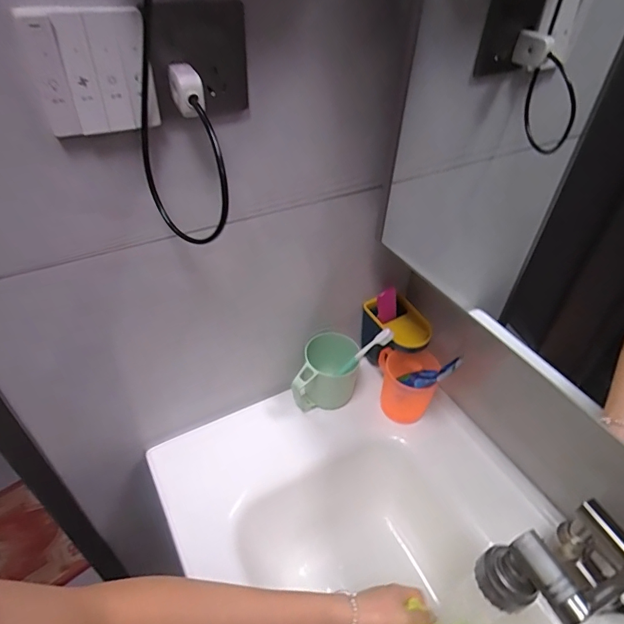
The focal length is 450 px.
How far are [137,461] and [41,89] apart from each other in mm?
508

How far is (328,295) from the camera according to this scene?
691 millimetres

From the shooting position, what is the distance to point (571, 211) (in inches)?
73.13

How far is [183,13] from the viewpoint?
1.088 feet

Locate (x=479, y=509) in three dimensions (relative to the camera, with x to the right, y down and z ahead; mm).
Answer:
(254, 299, 676)

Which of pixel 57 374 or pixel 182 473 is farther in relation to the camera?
pixel 182 473

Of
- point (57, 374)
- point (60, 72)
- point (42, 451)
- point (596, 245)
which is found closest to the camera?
point (60, 72)

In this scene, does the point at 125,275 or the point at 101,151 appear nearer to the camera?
the point at 101,151

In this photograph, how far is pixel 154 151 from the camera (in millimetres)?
417

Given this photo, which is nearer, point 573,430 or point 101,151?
point 101,151

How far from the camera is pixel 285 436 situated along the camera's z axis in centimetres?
69.9

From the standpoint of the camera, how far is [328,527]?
67.4 cm

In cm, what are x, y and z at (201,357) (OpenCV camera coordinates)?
(-15.6, 6.4, 63.0)

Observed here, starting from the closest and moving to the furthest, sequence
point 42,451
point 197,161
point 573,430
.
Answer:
point 197,161
point 42,451
point 573,430

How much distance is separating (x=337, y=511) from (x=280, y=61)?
605mm

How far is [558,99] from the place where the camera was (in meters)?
0.674

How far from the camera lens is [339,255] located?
643mm

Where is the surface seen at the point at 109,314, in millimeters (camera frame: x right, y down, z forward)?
(-229, 3, 504)

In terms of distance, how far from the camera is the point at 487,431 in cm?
69.6

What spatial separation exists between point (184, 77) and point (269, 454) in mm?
523

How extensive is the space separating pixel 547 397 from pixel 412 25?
20.58 inches

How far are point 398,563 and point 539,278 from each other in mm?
1731

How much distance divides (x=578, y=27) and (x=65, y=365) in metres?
0.786
